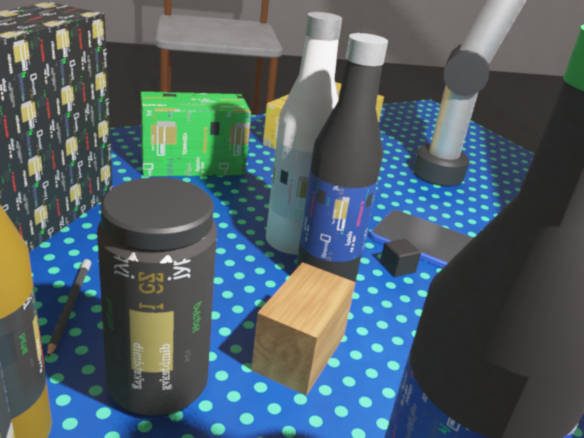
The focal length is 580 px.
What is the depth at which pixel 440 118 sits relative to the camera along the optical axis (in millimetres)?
754

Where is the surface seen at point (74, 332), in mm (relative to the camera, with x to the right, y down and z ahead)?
(-174, 91, 464)

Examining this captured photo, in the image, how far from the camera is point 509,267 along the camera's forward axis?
0.703 feet

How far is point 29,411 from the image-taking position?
13.80 inches

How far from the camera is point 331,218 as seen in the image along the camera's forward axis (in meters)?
0.501

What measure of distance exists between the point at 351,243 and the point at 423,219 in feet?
0.620

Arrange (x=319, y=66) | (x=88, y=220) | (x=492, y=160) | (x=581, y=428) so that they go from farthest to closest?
(x=492, y=160)
(x=88, y=220)
(x=319, y=66)
(x=581, y=428)

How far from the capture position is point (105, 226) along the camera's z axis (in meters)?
0.338

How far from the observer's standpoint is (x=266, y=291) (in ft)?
1.765

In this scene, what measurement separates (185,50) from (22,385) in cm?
178.5

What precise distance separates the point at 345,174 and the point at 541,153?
27.5cm

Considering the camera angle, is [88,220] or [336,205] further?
[88,220]

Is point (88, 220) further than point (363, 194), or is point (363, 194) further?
point (88, 220)

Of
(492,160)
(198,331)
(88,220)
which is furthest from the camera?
(492,160)

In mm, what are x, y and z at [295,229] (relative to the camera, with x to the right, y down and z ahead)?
(3, 11, 581)

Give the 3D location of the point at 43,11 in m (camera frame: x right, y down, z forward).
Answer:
(-0.230, -0.192, 0.537)

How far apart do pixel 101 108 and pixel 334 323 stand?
1.096ft

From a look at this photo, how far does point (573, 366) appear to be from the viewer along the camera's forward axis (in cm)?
21.3

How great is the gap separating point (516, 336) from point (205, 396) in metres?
0.270

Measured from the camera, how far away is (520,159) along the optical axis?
891mm

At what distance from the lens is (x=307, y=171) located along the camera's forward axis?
54.8 centimetres

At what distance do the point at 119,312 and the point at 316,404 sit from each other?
0.165 metres
